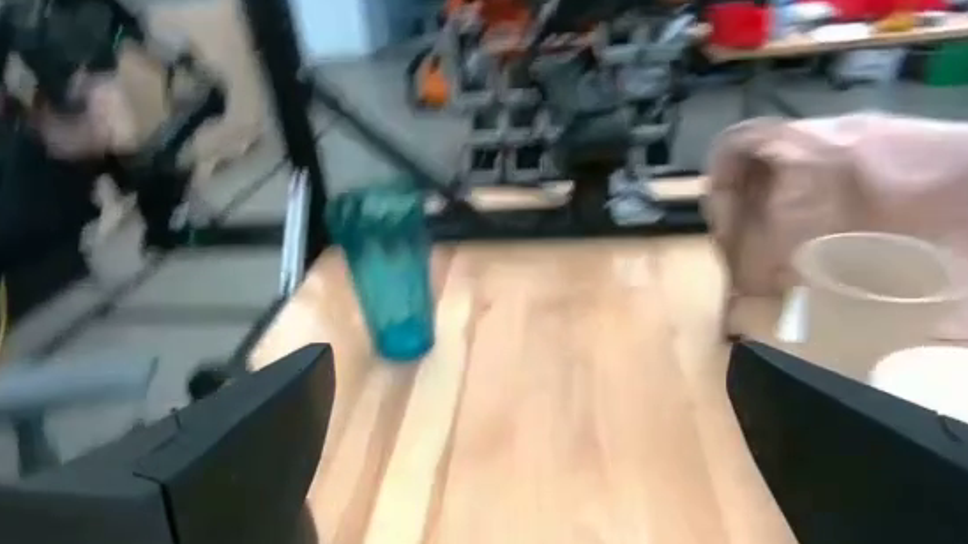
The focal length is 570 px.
Seen from the wrist camera, if the arm fetches the beige cup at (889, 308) and brings it back to the gripper's starting point, is the trip out a move to the left?
[1] yes
[2] no
2
To tow the beige cup further from the centre of the photo, which side of it should the rope be tied to, right or left?
[1] right
[2] left
1
